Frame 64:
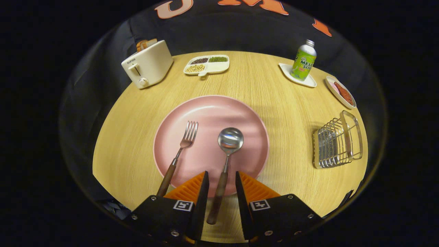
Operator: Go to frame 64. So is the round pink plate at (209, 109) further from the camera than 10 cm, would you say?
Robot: Yes.
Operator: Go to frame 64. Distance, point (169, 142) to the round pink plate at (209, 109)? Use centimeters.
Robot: Around 12 cm, point to point.
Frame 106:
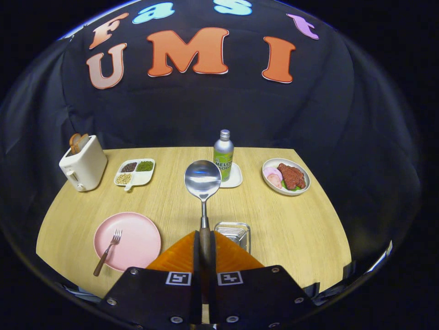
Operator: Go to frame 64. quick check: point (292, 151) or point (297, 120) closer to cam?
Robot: Point (292, 151) is in front.
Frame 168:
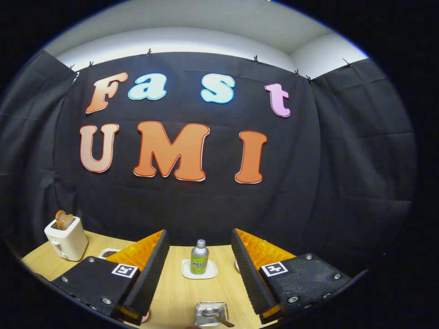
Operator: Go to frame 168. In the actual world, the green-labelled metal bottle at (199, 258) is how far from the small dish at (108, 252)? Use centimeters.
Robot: I'd say 42 cm.
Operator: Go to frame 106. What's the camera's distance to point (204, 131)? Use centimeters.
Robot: 71 cm or so.
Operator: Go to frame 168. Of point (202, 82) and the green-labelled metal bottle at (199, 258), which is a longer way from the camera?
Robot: Point (202, 82), by depth.
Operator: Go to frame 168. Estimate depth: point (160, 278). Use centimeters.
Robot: 35 cm or so.
